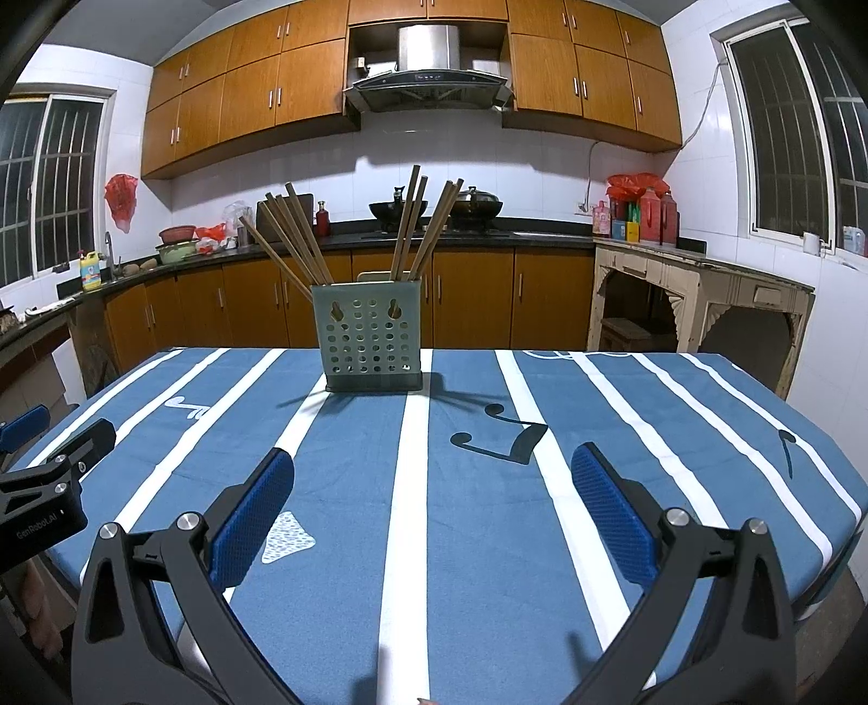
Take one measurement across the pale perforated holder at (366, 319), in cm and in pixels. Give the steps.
True span ≈ 12.8 cm
Edge pixels: (317, 333), (419, 331)
Apparent span = √((419 - 317)² + (333 - 331)²) = 102 px
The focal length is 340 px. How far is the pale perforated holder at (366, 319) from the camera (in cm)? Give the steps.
Distance from the camera = focal length · true span / apparent span = 340 · 12.8 / 102 = 42.7 cm
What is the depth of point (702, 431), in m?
0.311
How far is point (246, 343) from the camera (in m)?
1.685
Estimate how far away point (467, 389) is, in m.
0.439
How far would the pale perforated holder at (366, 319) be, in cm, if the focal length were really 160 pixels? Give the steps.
Distance from the camera = focal length · true span / apparent span = 160 · 12.8 / 102 = 20.1 cm
